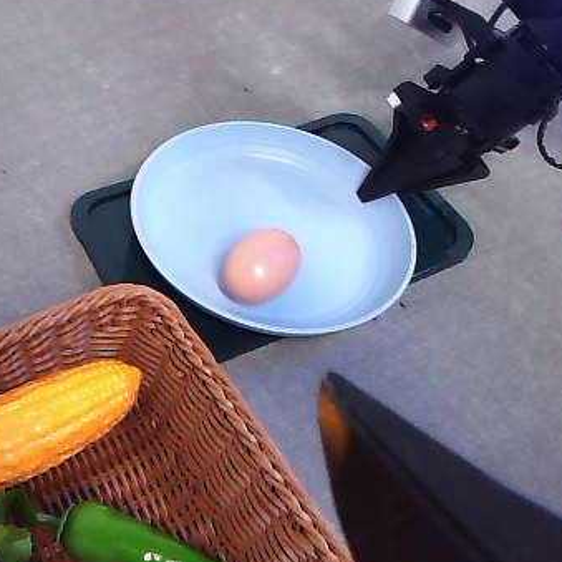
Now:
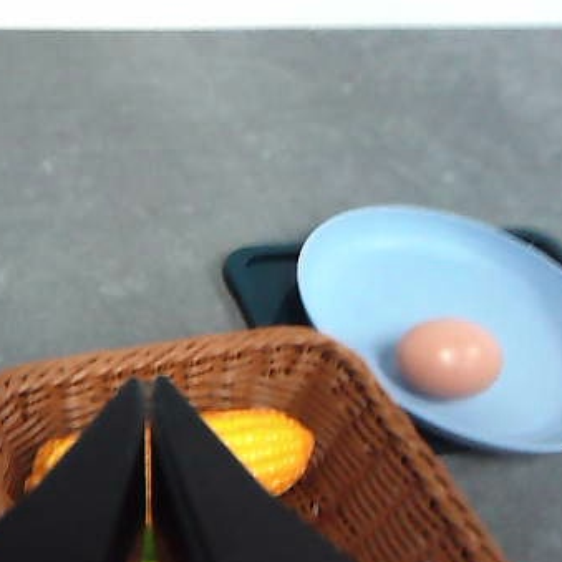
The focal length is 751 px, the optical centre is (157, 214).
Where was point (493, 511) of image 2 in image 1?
[300, 386]
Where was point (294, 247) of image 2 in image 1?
[130, 183]
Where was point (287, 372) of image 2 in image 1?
[113, 323]
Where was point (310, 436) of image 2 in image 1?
[137, 372]
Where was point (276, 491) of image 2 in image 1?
[108, 426]
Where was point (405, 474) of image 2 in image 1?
[206, 394]
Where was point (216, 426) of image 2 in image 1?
[50, 393]
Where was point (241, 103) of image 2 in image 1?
[78, 31]
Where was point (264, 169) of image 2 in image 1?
[104, 103]
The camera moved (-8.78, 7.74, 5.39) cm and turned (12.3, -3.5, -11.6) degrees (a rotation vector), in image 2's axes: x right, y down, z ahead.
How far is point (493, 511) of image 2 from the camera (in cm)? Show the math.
Same point in image 1: (300, 386)
Lens distortion: small
Corrected for the turn = (300, 386) rotated by (-12.3, 3.5, 11.6) degrees = (303, 604)
Parallax in x = 303 - 493 = -190 px
Pixels from centre = 303 - 157 = 146 px
Depth = (focal length × move right - pixels from centre × move ahead) / parallax = (751 × (-8.78) - 146 × 5.39) / (-190) = (-6593.78 - 786.94) / (-190) = -7380.72 / (-190) = 38.8 cm
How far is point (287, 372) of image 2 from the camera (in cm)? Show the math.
Same point in image 1: (113, 323)
Lens distortion: small
Corrected for the turn = (113, 323) rotated by (-12.3, 3.5, 11.6) degrees = (119, 487)
Parallax in x = 119 - 287 = -168 px
Pixels from centre = 119 - 157 = -38 px
Depth = (focal length × move right - pixels from centre × move ahead) / parallax = (751 × (-8.78) - (-38) × 5.39) / (-168) = (-6593.78 - (-204.82)) / (-168) = -6388.96 / (-168) = 38.0 cm
